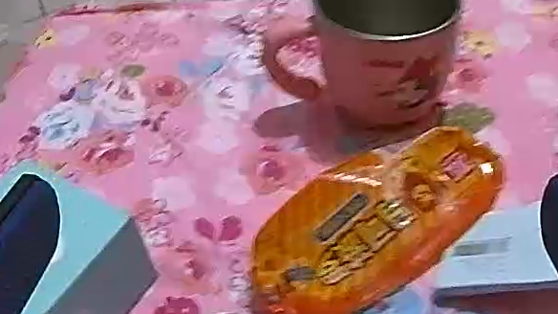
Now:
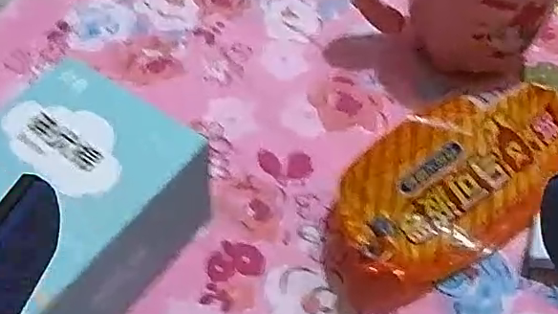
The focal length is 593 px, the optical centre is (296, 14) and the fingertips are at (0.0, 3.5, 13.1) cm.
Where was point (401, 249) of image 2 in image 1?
[310, 291]
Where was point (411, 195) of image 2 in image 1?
[327, 243]
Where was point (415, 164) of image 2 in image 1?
[326, 215]
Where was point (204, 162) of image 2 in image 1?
[136, 235]
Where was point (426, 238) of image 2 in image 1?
[339, 280]
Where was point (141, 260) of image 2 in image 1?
out of view
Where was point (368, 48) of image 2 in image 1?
[293, 116]
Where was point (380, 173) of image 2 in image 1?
[296, 227]
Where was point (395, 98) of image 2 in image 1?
[317, 158]
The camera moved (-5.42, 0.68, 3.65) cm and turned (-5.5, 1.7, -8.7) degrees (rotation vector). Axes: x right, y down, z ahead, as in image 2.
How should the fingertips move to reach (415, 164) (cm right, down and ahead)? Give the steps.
Same point in image 1: (326, 215)
Lens distortion: small
With the camera's turn undone = (326, 215) rotated by (5.5, -1.7, 8.7) degrees = (282, 154)
Disparity in x = 282 - 415 = -133 px
Pixels from centre = 282 - 296 = -14 px
Depth = (focal length * move right - pixels from centre * move ahead) / disparity = (593 * (-5.42) - (-14) * 3.65) / (-133) = (-3214.06 - (-51.1)) / (-133) = -3162.96 / (-133) = 23.8 cm
Right of the camera ~ 5.0 cm
Down from the camera ~ 6.2 cm
Offset = (right, down, depth) - fingertips = (5.0, 6.2, 23.8) - (0.0, 3.5, 13.1) = (5.0, 2.7, 10.7) cm
Between the fingers? no
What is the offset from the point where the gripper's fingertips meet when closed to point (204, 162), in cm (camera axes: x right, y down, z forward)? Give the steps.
Same point in image 1: (136, 235)
Lens distortion: too large to triangulate
Estimated depth ~ 19.4 cm
Right of the camera ~ -3.1 cm
Down from the camera ~ 5.0 cm
Offset = (right, down, depth) - fingertips = (-3.1, 5.0, 19.4) - (0.0, 3.5, 13.1) = (-3.1, 1.5, 6.3) cm
Between the fingers? no
